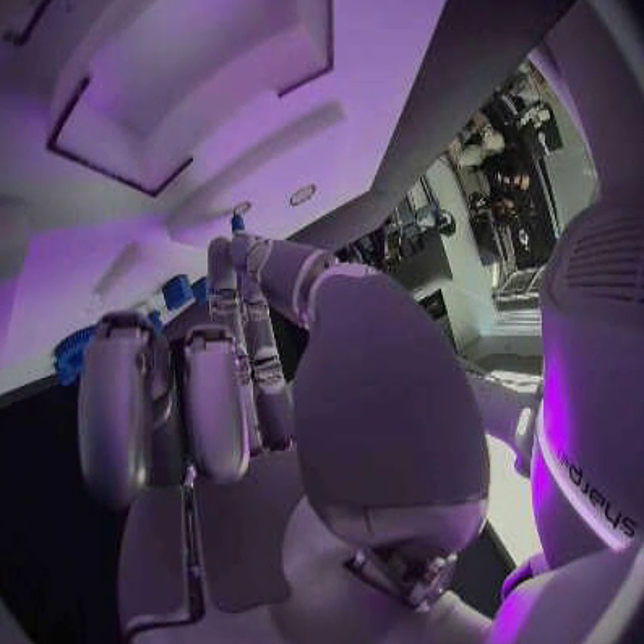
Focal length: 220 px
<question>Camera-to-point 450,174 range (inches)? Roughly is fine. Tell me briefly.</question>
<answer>The camera sees point 450,174 at a depth of 99 in.</answer>
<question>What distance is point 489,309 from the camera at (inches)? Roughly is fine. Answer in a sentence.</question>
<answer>The distance between the camera and point 489,309 comes out to 114 in.</answer>
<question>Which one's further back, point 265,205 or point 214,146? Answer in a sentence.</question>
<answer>Of point 265,205 and point 214,146, the one farther from the camera is point 265,205.</answer>
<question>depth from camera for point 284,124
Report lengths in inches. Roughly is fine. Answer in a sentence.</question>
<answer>From the look of it, point 284,124 is 3 in from the camera.</answer>
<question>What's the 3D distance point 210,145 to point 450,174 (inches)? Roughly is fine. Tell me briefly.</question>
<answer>The distance from point 210,145 to point 450,174 is 136 in.</answer>
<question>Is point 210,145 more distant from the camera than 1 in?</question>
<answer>Yes</answer>
